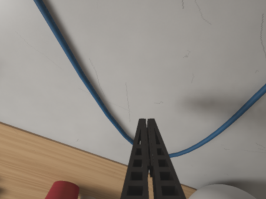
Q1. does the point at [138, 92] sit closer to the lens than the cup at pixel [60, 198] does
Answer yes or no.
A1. Yes.

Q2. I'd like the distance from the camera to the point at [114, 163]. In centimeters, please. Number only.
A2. 24.7

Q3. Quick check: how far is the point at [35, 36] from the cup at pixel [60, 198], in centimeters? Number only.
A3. 24.8

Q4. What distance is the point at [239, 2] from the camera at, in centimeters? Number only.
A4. 11.2

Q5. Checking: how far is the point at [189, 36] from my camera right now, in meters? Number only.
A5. 0.128

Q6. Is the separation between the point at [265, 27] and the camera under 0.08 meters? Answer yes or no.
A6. No.

